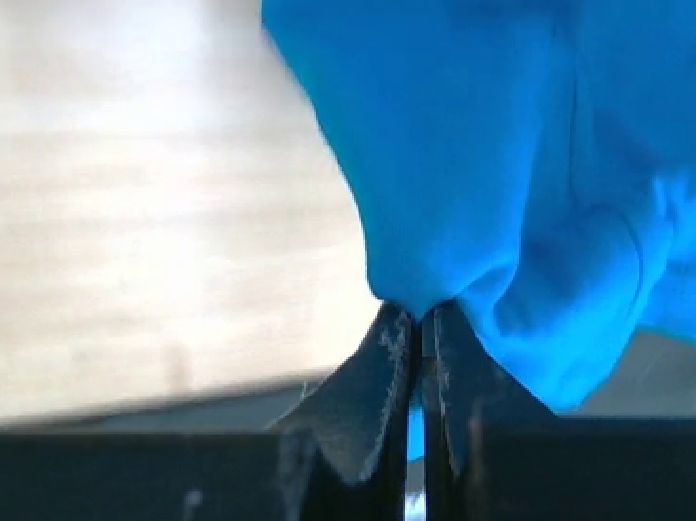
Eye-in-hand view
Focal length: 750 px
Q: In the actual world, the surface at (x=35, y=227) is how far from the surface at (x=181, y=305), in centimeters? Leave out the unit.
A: 6
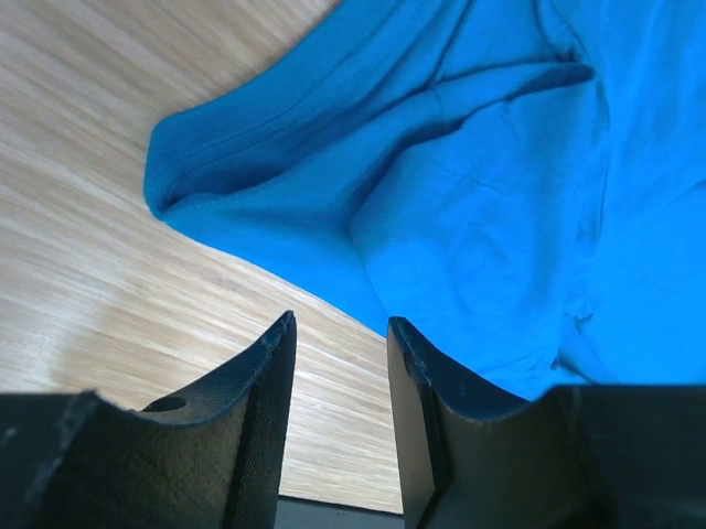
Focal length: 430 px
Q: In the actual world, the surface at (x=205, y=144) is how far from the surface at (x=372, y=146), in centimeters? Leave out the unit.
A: 6
